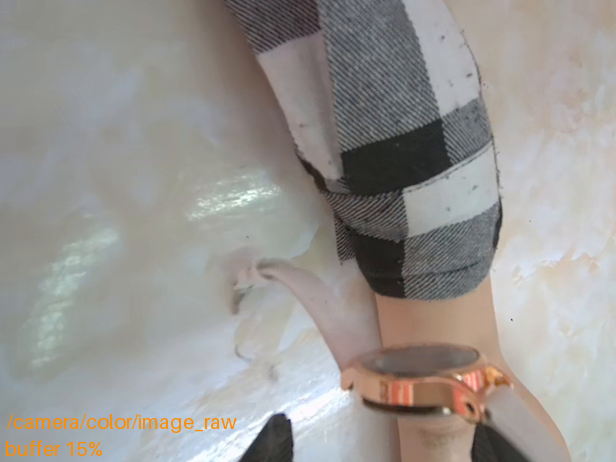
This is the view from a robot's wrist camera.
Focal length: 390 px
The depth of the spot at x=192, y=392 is 14 cm.
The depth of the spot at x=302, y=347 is 15 cm.
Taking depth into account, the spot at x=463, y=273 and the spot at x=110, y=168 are 11 cm apart.
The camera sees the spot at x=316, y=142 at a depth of 11 cm.
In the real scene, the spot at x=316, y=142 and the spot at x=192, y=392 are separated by 9 cm, point to point.
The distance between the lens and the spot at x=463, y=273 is 12 cm.
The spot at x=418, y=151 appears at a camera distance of 10 cm.
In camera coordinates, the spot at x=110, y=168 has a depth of 13 cm.
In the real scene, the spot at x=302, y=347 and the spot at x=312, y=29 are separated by 10 cm, point to point.
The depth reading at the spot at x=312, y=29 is 10 cm.
